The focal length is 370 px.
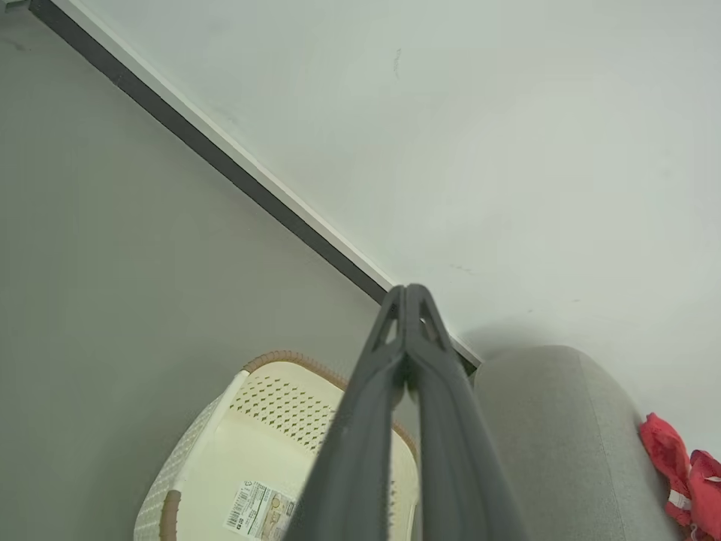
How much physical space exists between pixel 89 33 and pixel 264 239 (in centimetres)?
38.1

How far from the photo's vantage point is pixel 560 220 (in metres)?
0.618

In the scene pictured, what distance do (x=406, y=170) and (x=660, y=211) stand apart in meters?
0.446

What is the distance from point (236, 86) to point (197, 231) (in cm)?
22.7

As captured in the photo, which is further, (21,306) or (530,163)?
(530,163)

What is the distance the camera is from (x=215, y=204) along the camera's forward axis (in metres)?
0.637

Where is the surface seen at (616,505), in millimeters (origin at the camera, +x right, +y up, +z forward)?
(360, -333, 450)

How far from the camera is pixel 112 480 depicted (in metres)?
0.386

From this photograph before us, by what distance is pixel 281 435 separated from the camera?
518 millimetres

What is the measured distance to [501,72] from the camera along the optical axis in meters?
0.498

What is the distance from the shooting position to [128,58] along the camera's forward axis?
570 mm

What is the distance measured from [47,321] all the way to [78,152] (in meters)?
0.240

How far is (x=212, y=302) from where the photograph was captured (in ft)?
1.811

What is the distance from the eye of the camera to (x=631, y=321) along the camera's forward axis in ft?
2.380

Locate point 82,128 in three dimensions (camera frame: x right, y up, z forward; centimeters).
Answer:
(-38.1, 19.5, 53.6)

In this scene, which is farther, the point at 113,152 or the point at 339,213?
the point at 339,213

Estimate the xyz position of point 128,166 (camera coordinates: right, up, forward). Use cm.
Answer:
(-33.2, 15.0, 56.0)

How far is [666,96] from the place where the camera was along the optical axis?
1.542 feet

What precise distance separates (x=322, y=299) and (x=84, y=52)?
1.736 ft

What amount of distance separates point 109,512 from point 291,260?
439 millimetres

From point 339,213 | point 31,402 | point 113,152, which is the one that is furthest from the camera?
point 339,213

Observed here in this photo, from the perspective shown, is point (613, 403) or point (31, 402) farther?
point (613, 403)

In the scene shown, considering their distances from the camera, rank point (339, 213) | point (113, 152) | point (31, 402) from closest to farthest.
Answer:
1. point (31, 402)
2. point (113, 152)
3. point (339, 213)
